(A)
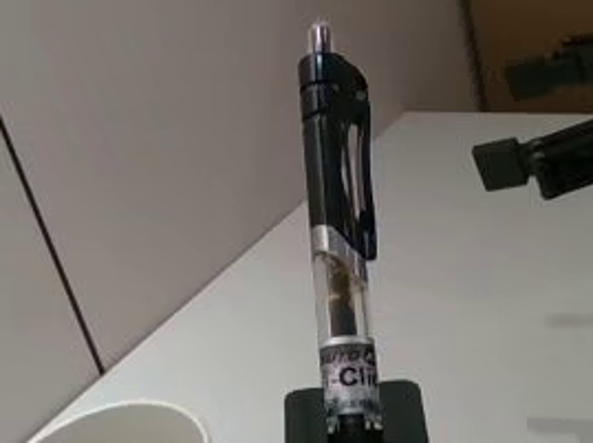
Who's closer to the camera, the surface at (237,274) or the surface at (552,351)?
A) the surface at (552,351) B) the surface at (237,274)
A) the surface at (552,351)
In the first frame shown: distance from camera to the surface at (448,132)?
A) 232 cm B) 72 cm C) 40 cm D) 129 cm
B) 72 cm
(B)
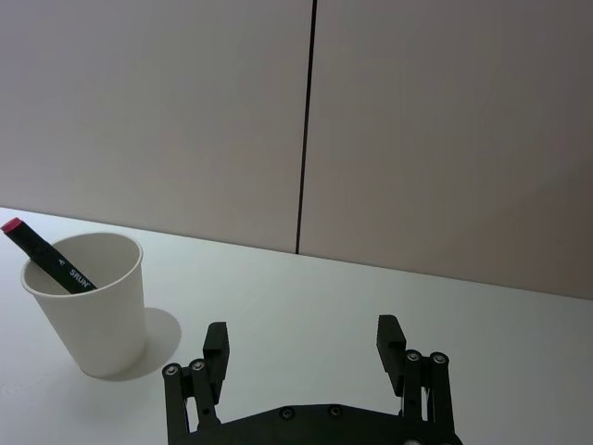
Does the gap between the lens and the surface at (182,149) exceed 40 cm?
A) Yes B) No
A) Yes
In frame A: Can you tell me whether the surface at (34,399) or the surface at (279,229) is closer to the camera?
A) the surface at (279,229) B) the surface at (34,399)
B) the surface at (34,399)
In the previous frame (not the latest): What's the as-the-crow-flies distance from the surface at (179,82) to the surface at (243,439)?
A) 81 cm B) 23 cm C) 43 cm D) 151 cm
B) 23 cm
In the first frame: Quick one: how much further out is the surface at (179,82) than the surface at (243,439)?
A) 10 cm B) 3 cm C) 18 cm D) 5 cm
A) 10 cm
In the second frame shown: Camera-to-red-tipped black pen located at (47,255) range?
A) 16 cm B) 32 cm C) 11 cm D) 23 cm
B) 32 cm
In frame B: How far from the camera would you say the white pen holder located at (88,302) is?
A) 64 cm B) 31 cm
B) 31 cm
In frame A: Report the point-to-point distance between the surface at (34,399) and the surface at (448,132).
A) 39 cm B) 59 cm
A) 39 cm
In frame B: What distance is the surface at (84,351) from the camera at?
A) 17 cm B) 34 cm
B) 34 cm
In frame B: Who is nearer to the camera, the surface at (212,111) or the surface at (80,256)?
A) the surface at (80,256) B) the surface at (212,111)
A) the surface at (80,256)
